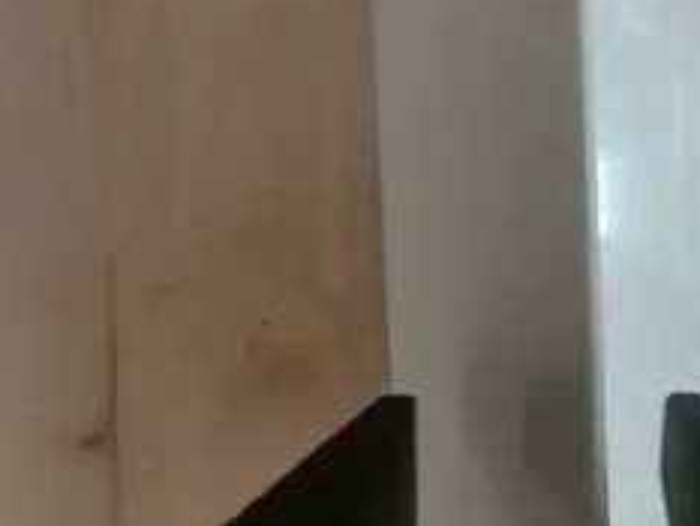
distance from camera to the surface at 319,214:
22.0 centimetres.
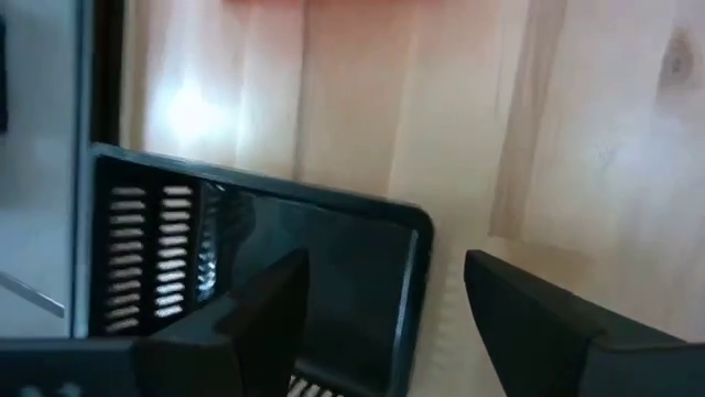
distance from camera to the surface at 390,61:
15.7 centimetres.
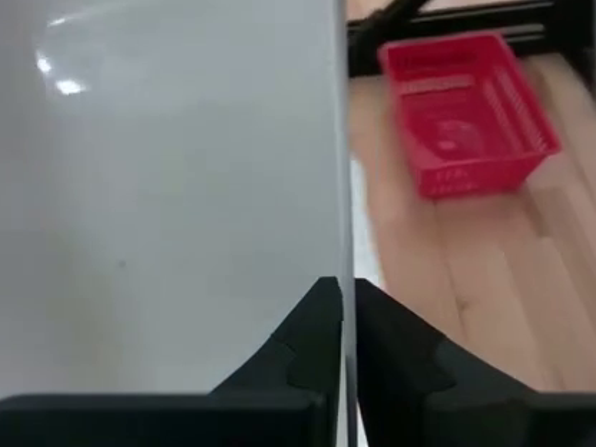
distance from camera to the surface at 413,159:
38.0 centimetres.
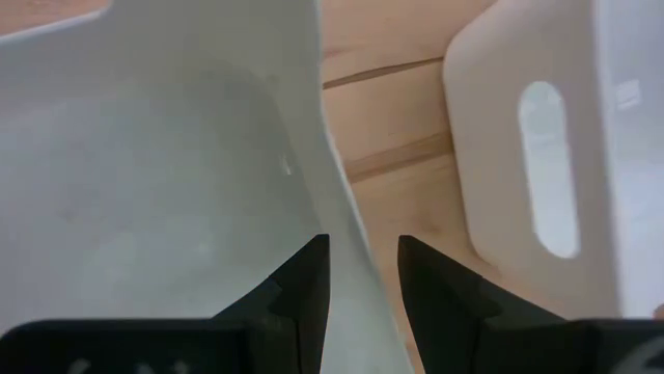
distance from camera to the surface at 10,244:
12.8 centimetres.
